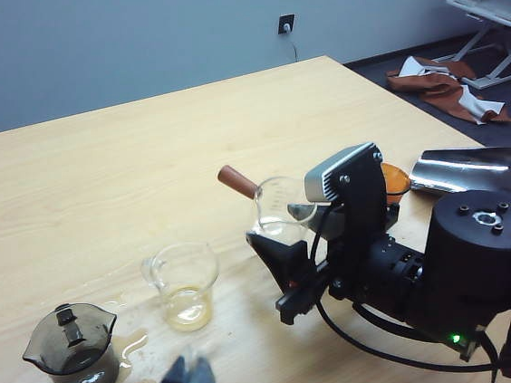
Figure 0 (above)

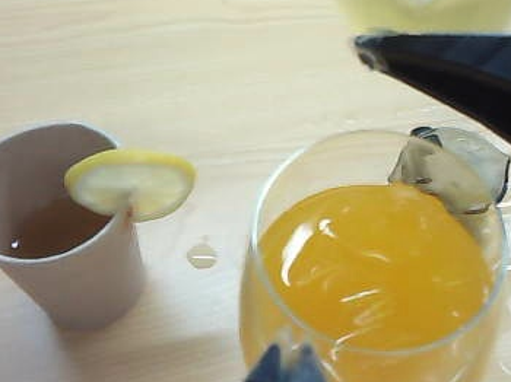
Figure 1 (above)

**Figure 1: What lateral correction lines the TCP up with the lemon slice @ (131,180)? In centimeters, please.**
left 8.7

